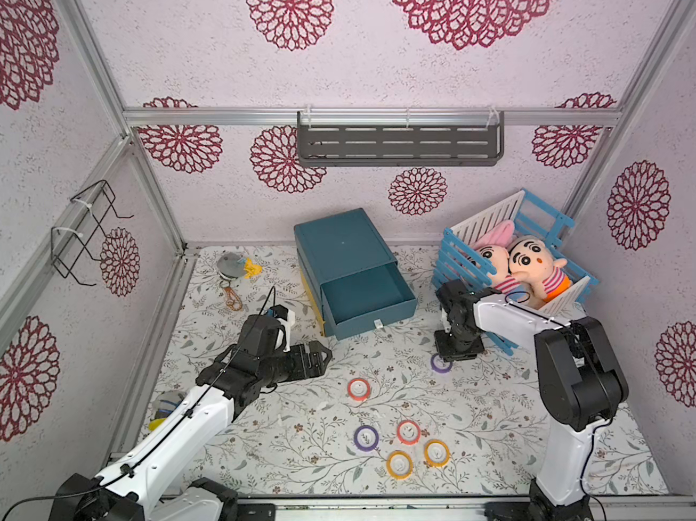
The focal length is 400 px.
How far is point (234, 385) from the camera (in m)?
0.585
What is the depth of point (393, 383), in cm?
94.7
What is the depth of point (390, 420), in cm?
89.0
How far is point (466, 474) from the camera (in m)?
0.819
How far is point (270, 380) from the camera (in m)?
0.690
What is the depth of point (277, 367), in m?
0.703
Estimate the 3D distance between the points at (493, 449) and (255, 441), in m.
0.514
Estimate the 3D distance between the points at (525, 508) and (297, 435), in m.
0.480
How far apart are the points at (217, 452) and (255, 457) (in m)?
0.085
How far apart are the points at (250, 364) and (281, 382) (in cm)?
10.8
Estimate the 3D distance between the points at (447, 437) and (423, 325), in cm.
29.1
